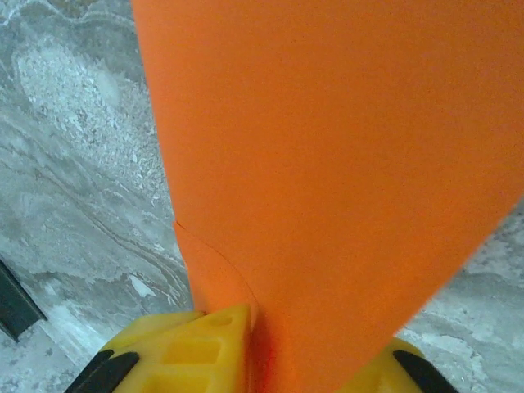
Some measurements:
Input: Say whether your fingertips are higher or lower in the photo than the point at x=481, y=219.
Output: lower
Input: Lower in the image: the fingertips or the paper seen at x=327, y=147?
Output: the fingertips
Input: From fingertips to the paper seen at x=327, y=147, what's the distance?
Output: 53 millimeters
